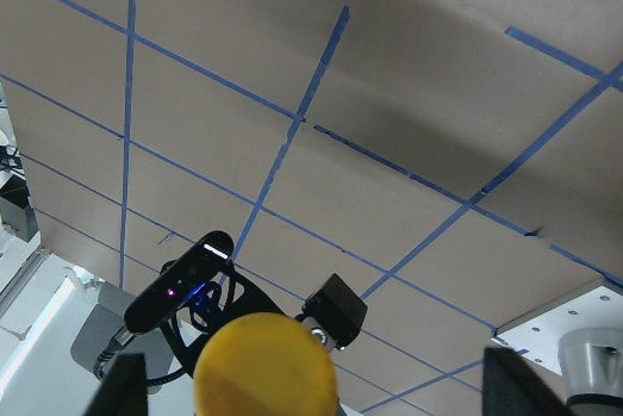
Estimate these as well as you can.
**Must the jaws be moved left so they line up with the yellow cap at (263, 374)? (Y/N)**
Y

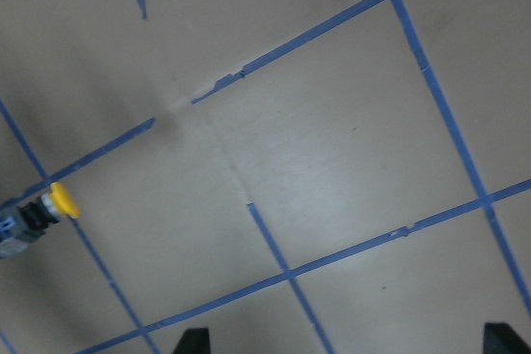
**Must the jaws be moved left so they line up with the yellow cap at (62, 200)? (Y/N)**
Y

